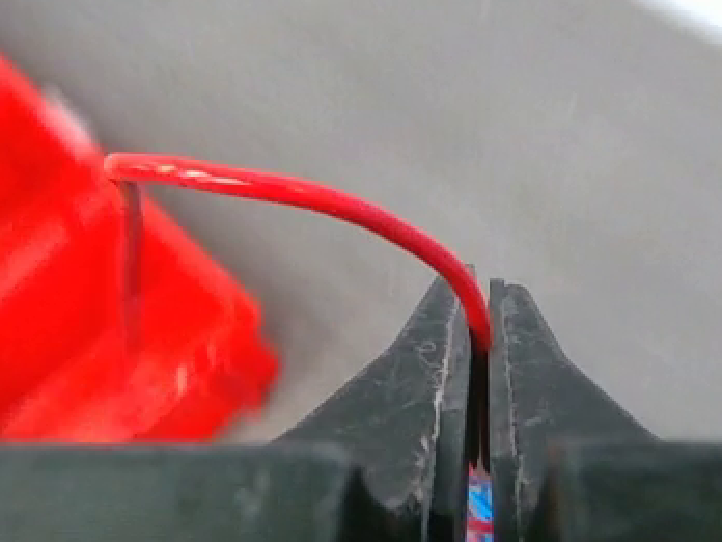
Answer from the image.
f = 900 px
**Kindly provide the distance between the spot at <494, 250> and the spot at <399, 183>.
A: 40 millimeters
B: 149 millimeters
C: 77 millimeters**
C

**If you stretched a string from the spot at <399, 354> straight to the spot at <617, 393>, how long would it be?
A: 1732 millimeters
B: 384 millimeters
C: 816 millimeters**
B

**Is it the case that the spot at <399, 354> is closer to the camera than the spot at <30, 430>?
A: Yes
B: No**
A

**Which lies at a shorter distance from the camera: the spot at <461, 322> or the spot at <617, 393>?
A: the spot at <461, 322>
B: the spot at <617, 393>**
A

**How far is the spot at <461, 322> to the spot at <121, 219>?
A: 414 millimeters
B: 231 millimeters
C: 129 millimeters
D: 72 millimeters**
A

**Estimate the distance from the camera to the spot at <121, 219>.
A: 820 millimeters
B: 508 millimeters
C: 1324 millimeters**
B

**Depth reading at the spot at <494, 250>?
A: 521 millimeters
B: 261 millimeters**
A

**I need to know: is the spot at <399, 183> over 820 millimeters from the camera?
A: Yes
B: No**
B

